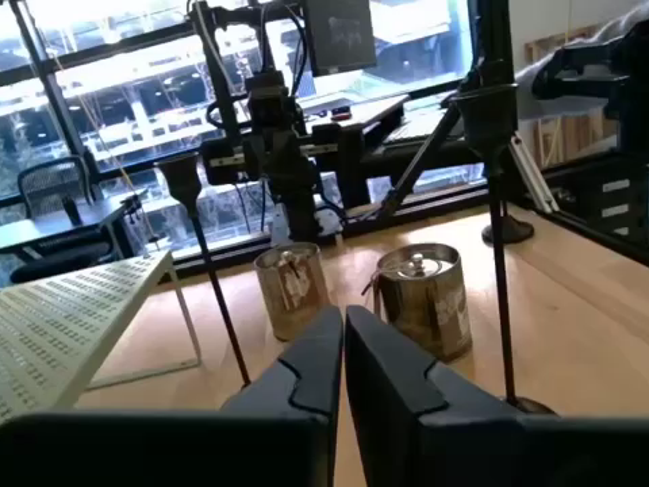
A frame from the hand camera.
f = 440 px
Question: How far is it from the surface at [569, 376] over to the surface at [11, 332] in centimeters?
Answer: That's roughly 44.3 cm.

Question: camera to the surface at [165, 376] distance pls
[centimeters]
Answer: That's 47.7 cm.

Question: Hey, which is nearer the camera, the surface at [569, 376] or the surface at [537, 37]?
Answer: It's the surface at [569, 376].

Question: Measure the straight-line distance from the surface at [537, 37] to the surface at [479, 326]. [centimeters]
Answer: About 321.4 cm, straight-line.

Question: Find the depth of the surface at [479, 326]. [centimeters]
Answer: Around 44.3 cm.

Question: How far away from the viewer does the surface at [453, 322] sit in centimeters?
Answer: About 38.9 cm.

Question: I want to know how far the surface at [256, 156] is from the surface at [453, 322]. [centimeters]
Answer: I'd say 32.9 cm.

